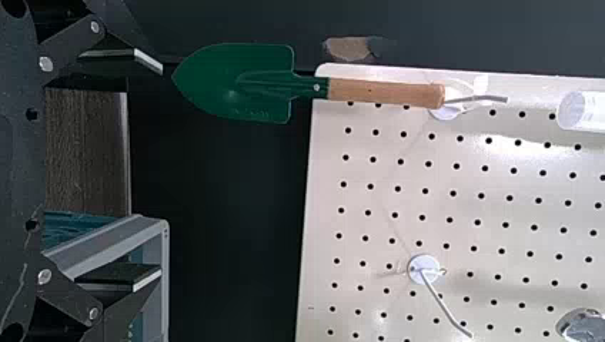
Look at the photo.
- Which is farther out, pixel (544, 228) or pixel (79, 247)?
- pixel (544, 228)
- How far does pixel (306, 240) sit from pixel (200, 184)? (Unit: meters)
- 0.17 m
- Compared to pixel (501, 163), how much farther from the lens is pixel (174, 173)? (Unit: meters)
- 0.10 m
